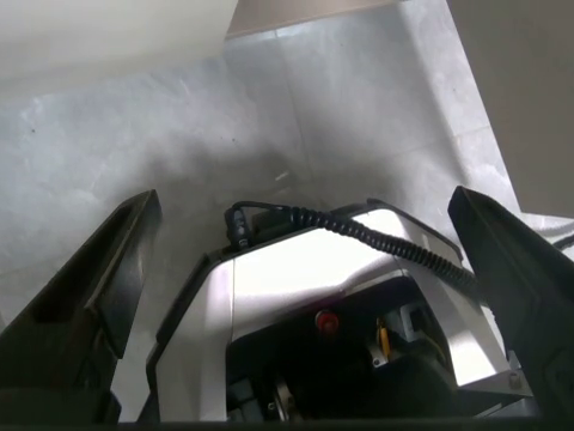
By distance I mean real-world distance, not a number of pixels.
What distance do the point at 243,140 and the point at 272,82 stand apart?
0.349 ft

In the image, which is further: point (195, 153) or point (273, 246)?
point (195, 153)

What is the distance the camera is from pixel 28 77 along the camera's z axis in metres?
0.358

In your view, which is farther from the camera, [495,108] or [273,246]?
[495,108]

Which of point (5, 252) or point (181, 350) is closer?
point (181, 350)

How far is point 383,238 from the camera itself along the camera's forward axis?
470mm

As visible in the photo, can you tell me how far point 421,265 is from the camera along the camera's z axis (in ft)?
1.611

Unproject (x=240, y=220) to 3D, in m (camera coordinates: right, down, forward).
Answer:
(-0.057, 0.006, 0.476)

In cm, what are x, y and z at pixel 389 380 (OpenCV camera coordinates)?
(12.7, 20.5, 48.5)

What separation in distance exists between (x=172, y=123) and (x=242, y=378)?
0.393 metres

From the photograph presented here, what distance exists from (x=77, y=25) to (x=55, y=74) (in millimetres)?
118

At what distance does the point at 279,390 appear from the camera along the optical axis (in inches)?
18.82

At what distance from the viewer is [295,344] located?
484 millimetres

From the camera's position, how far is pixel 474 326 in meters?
0.500

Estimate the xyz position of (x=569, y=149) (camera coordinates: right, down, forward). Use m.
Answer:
(0.394, -0.092, 0.546)

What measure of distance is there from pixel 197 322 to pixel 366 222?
22.7 centimetres

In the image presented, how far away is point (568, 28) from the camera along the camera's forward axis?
0.468 meters

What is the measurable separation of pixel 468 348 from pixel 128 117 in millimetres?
582

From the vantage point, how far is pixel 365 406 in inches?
18.47

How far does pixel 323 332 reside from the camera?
488 millimetres

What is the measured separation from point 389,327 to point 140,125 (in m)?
0.470
